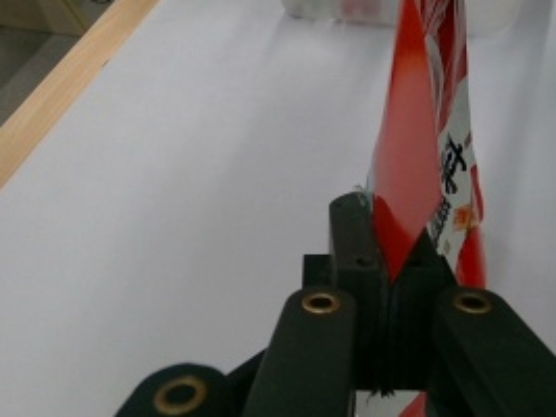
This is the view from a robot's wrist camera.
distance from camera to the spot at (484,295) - 75 millimeters.
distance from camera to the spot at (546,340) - 238 millimeters.
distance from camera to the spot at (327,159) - 341 millimeters.
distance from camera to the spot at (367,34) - 404 millimeters.
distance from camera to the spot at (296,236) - 313 millimeters.
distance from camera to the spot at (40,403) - 297 millimeters.
